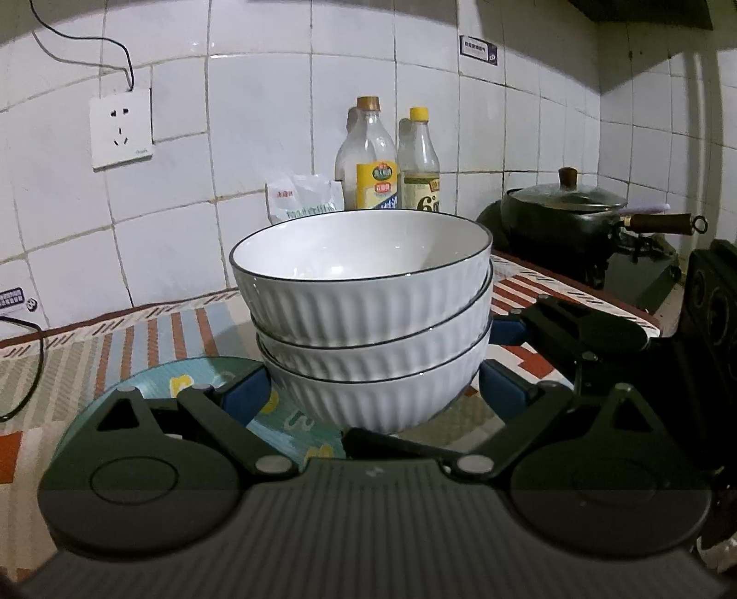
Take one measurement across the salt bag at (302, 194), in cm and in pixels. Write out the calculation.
True span ~ 11.4 cm
Edges: (266, 202), (341, 187)
Span in the image = sqrt((341 - 266)**2 + (202 - 187)**2) = 76 px
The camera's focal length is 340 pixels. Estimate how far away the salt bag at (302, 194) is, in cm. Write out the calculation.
Distance from the camera = focal length * true span / span in the image = 340 * 11.4 / 76 = 51.0 cm
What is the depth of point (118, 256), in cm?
37.6
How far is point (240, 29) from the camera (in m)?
0.349
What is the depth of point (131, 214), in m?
0.369
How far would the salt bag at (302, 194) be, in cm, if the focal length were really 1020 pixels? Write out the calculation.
Distance from the camera = focal length * true span / span in the image = 1020 * 11.4 / 76 = 153.0 cm
